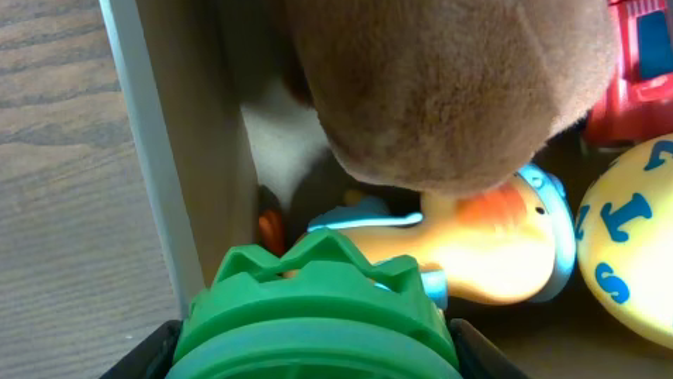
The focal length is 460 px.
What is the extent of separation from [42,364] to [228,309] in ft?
0.59

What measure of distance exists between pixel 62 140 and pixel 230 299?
0.15 metres

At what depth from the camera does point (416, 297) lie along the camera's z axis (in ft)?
0.27

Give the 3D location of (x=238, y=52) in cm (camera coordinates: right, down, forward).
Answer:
(-4.0, -5.5, 18.1)

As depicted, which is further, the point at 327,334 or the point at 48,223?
the point at 48,223

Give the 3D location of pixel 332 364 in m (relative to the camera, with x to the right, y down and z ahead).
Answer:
(-0.001, 0.026, 0.068)

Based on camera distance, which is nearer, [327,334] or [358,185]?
[327,334]

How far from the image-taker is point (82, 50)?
0.591 feet

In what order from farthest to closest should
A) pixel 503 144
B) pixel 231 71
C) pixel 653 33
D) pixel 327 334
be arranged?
pixel 231 71
pixel 653 33
pixel 503 144
pixel 327 334

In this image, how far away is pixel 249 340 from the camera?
0.07 meters

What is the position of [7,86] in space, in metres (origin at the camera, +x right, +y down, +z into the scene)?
(-0.138, -0.043, 0.182)

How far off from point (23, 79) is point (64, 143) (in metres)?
0.03

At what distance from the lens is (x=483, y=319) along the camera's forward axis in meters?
0.19

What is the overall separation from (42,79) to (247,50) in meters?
0.09

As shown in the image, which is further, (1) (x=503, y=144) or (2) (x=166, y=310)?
(2) (x=166, y=310)

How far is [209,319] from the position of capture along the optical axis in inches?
2.98

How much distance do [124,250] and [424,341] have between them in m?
0.16

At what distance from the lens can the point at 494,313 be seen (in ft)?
0.63

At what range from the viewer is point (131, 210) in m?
0.19

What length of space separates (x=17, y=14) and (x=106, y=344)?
0.15 m

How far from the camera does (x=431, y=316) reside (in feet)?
0.27

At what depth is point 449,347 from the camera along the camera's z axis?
0.263ft

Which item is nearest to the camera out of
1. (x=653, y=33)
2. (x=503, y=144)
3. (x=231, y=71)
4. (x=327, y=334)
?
(x=327, y=334)
